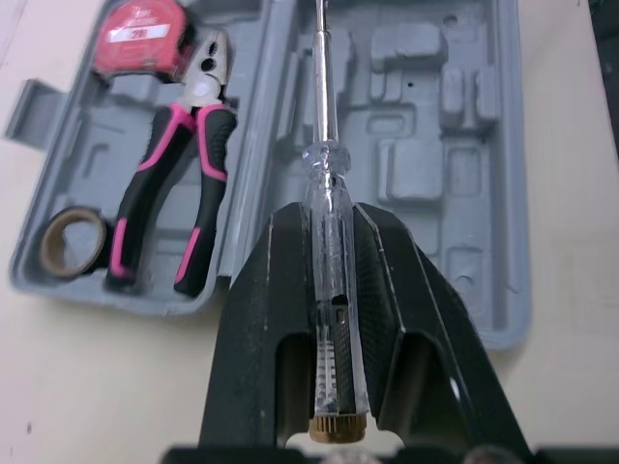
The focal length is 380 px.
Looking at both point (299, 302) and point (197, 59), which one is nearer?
point (299, 302)

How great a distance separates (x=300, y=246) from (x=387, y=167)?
11.3cm

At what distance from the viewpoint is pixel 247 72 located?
0.688 ft

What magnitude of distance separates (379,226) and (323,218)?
18mm

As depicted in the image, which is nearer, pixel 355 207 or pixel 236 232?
pixel 355 207

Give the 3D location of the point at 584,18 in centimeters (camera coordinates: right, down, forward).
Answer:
(14.3, -11.0, 19.5)

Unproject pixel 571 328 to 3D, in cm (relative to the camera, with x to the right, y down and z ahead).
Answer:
(10.6, 4.0, 15.1)

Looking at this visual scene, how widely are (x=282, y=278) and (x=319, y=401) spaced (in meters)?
0.030

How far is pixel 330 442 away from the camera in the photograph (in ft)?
0.252

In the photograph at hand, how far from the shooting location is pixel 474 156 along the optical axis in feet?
0.570

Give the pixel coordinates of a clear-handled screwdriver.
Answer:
[324,165]

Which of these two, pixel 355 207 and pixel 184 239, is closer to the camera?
pixel 355 207

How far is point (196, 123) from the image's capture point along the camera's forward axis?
0.207 metres

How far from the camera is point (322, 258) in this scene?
0.085 meters

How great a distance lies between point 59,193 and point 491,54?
0.834 feet

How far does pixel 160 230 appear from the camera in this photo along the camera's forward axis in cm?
20.6

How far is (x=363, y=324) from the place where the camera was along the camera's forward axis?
76 millimetres

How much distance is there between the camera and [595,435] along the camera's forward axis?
13.6 centimetres
